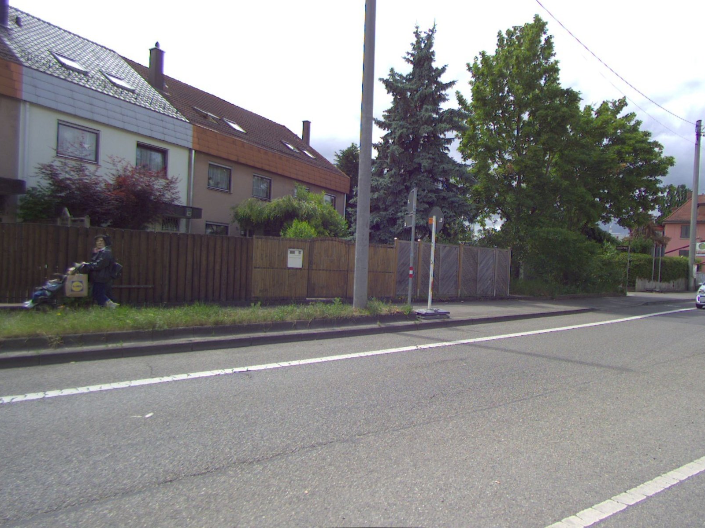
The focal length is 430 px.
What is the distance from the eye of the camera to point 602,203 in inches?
889

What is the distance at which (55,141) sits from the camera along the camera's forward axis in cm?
1564

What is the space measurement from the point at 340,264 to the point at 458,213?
7199 mm

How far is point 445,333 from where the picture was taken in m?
9.35

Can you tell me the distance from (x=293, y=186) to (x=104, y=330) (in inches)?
770

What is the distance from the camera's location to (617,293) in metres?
21.3

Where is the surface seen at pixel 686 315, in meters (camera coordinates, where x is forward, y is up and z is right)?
(13.51, -1.62, 10.85)

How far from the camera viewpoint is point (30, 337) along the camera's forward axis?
258 inches

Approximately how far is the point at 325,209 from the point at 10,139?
43.3 feet

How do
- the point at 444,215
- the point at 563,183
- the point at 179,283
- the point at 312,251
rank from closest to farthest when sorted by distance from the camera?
the point at 179,283 → the point at 312,251 → the point at 444,215 → the point at 563,183

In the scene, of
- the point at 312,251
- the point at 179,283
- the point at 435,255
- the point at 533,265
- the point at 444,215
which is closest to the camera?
the point at 179,283

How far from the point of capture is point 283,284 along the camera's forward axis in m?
12.2

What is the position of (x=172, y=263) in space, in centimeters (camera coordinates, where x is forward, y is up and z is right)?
(1080, 1, -435)

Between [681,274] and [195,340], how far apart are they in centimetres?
3459

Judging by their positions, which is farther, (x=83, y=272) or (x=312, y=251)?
(x=312, y=251)

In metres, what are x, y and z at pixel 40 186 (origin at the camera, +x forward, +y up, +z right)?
(14.98, 2.47, -10.29)

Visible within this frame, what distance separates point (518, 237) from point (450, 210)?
12.6 ft

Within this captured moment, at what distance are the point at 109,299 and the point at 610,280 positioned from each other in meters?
23.7

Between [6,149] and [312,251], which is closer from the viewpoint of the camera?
[312,251]

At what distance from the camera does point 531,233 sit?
17899mm

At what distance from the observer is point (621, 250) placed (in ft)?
92.9

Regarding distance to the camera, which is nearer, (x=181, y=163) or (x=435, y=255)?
(x=435, y=255)

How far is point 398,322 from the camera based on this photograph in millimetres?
9855
